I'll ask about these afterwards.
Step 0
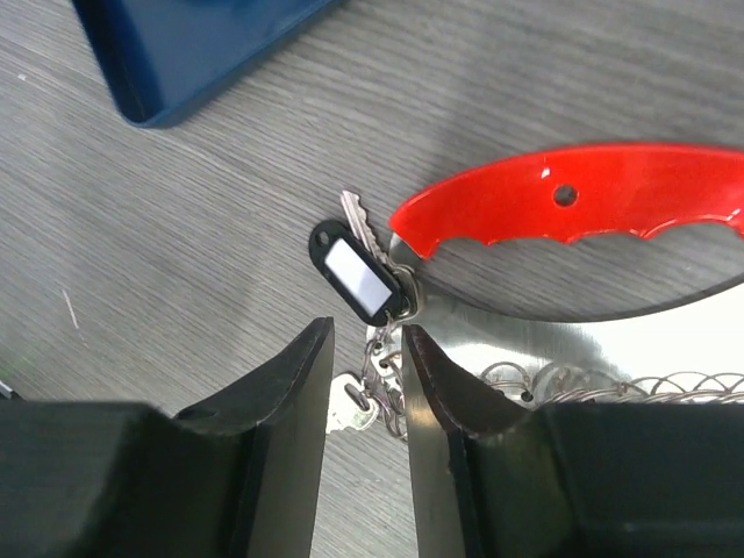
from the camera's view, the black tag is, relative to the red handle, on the left.
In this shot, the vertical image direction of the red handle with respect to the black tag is up.
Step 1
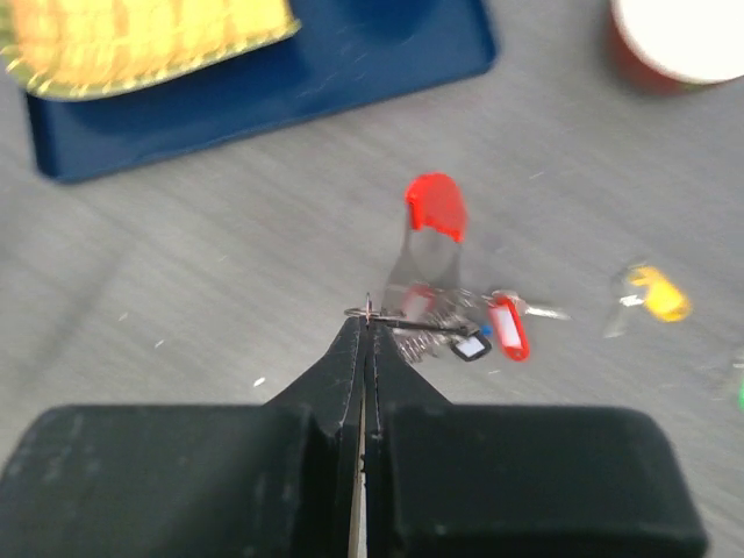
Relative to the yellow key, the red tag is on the left in the image.
